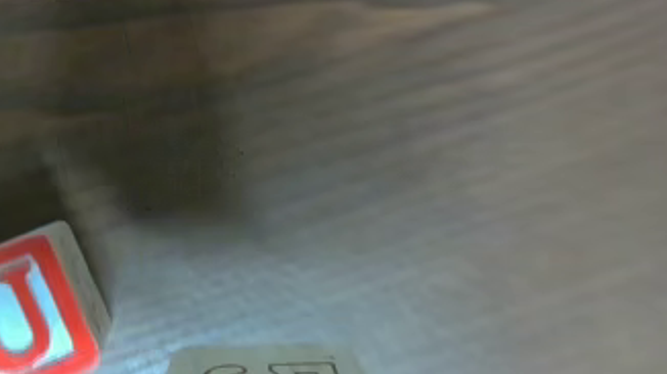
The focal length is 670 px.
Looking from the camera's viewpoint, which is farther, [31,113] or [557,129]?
[557,129]

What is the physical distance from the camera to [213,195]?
0.539ft

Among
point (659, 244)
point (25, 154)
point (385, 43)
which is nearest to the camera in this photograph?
point (25, 154)

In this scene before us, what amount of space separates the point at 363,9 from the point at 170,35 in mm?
49

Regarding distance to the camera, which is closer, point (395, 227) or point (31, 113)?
point (31, 113)

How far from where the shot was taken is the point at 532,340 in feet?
0.613

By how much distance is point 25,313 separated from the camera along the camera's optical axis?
4.95 inches

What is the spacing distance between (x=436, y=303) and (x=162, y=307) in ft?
0.237

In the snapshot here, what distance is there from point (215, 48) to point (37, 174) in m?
0.053

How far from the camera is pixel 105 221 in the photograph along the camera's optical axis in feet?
0.517

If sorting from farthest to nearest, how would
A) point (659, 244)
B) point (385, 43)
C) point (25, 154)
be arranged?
point (659, 244) → point (385, 43) → point (25, 154)

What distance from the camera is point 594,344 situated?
7.54 inches

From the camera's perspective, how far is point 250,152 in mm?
166

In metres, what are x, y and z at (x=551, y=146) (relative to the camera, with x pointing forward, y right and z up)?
(0.186, 0.057, 0.011)

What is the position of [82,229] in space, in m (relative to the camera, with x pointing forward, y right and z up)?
(0.157, -0.061, -0.010)

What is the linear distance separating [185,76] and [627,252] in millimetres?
130

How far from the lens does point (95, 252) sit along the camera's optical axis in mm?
157

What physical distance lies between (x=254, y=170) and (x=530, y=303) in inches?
3.31

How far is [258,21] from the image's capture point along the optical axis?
0.166 metres

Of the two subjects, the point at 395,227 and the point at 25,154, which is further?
the point at 395,227

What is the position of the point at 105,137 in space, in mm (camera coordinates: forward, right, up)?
(157, -56, 12)

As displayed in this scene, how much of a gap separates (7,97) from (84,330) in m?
0.062

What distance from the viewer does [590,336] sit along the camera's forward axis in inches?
7.53
